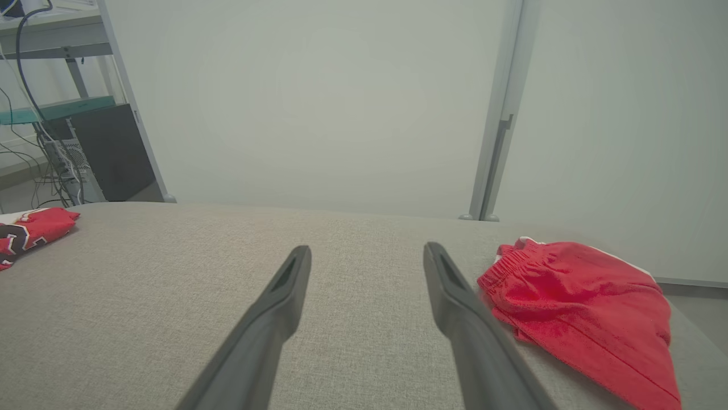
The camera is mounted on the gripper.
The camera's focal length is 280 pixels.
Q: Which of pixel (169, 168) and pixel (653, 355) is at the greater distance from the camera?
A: Pixel (169, 168)
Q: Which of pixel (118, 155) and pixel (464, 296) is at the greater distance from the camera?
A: Pixel (118, 155)
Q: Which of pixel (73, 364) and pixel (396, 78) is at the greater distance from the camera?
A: Pixel (396, 78)
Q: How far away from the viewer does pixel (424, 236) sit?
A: 41.3 cm
